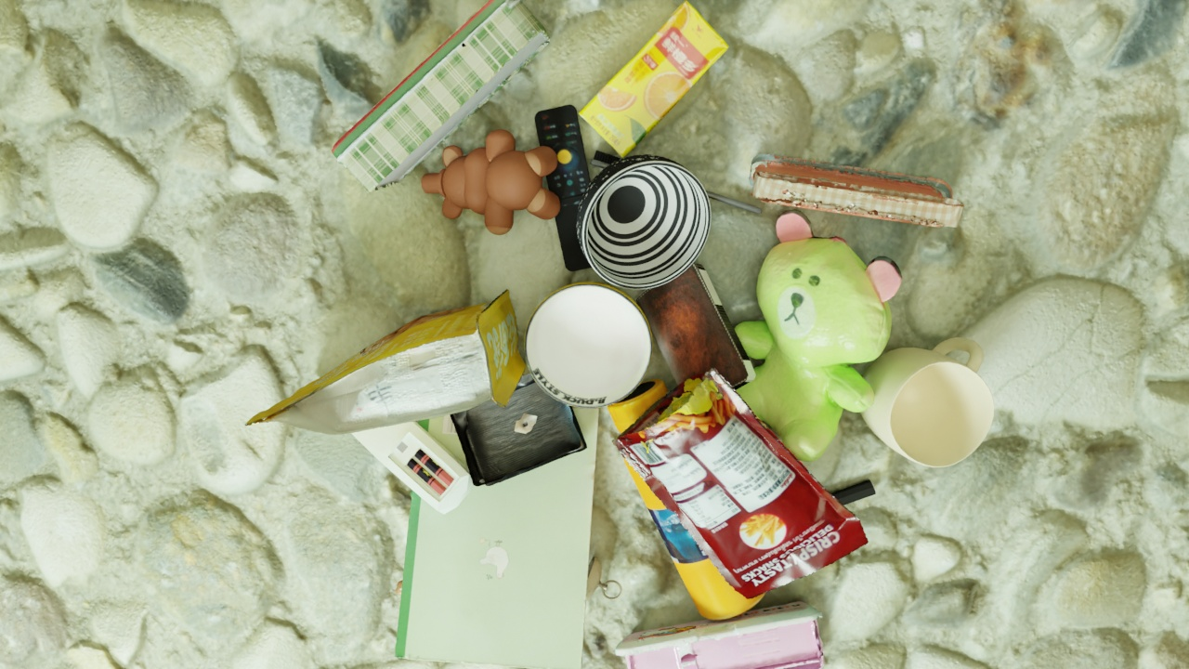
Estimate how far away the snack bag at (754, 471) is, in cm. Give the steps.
Edge pixels: (659, 400), (814, 571)
True size ≈ 20.5 cm
Size in the image = √((814 - 659)² + (571 - 400)²) = 231 px
Focal length ≈ 850 px
Distance = focal length × true size / size in the image = 850 × 20.5 / 231 = 75.4 cm
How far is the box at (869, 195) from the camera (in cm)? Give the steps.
Edge pixels: (750, 176), (962, 206)
True size ≈ 19.2 cm
Size in the image = √((962 - 750)² + (206 - 176)²) = 214 px
Distance = focal length × true size / size in the image = 850 × 19.2 / 214 = 76.3 cm
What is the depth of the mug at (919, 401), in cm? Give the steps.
Edge pixels: (862, 412), (994, 411)
True size ≈ 12.1 cm
Size in the image = √((994 - 862)² + (412 - 411)²) = 132 px
Distance = focal length × true size / size in the image = 850 × 12.1 / 132 = 77.9 cm
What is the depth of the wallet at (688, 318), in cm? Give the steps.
Edge pixels: (679, 276), (735, 388)
True size ≈ 11.6 cm
Size in the image = √((735 - 679)² + (388 - 276)²) = 125 px
Distance = focal length × true size / size in the image = 850 × 11.6 / 125 = 78.9 cm
